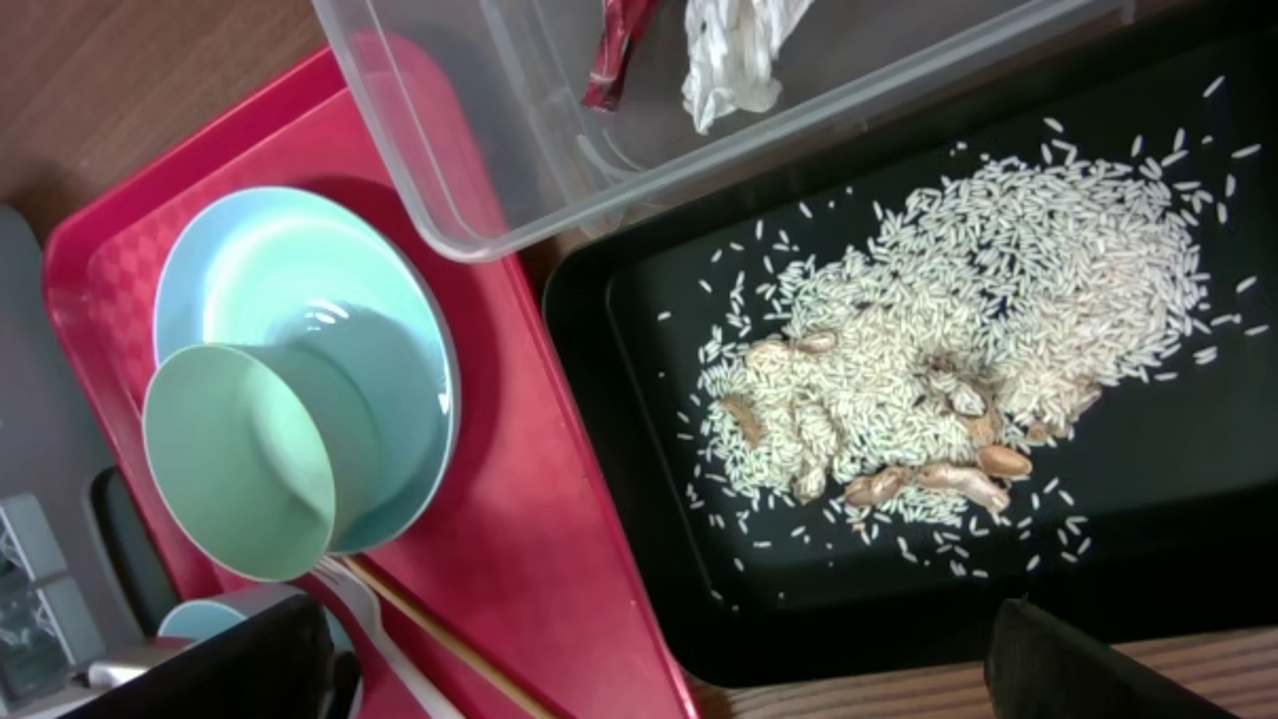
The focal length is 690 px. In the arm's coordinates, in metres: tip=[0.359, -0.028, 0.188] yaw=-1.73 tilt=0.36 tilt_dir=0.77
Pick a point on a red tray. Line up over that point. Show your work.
Red tray: pixel (510, 559)
Where the gripper would land: (797, 369)
Offset right in the image ~ -0.136 m
Offset up in the image ~ -0.106 m
Image right, in the arm's axes = (cos(yaw), sin(yaw)) = (cos(-1.73), sin(-1.73)) = (-0.159, -0.987)
Image up, in the arm's axes = (-sin(yaw), cos(yaw)) = (0.987, -0.159)
Move = offset right * image right + offset up * image up = -0.136 * (-0.159, -0.987) + (-0.106) * (0.987, -0.159) = (-0.083, 0.151) m
New position = tip + move = (0.359, -0.028) + (-0.083, 0.151) = (0.276, 0.123) m
Length of the move = sqrt((-0.083)**2 + 0.151**2) = 0.172 m
Already lined up (within 0.02 m)? 0.172 >= 0.02, so no
